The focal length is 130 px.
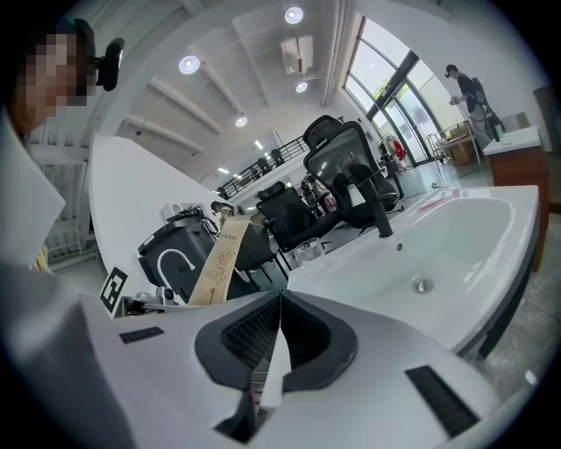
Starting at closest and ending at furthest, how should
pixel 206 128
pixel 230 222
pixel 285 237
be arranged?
pixel 230 222 < pixel 285 237 < pixel 206 128

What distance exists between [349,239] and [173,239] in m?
1.68

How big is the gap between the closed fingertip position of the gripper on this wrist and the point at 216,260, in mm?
95

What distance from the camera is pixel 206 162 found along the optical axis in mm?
5056

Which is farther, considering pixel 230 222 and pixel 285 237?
pixel 285 237

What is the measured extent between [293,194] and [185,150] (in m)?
5.89

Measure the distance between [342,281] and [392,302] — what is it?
142 mm

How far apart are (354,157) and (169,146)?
20.582 feet

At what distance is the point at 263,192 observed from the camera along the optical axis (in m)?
1.57

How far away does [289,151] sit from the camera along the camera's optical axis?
534.0cm

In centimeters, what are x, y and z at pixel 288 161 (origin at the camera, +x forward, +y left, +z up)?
(518.6, -28.7, 264.4)

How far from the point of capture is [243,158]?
17.452 ft

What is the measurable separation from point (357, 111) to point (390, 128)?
1.52m

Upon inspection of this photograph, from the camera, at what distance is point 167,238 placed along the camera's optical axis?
2.555 feet

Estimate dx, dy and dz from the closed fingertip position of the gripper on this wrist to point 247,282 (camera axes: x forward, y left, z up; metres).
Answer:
(1.095, 0.325, -0.505)

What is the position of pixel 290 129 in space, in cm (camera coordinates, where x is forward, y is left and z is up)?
(504.8, -37.9, 420.5)

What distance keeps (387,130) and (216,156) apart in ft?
23.16

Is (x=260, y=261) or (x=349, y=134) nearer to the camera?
(x=349, y=134)

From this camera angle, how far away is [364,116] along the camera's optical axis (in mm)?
3972

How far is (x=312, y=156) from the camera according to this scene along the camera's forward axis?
0.92m

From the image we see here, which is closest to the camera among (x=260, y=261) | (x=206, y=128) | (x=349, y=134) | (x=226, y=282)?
(x=226, y=282)

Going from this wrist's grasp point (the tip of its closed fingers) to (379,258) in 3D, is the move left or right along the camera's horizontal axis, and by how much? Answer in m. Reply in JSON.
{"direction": "right", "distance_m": 0.271}

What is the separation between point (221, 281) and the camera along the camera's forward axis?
0.477 ft

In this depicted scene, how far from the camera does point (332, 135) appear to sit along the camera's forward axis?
0.72m

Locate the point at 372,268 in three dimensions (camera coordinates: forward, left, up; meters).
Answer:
(0.300, -0.241, -0.115)

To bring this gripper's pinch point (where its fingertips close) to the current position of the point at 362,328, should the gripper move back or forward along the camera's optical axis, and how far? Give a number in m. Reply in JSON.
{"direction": "back", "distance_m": 0.056}

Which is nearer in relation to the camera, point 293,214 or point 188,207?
point 293,214
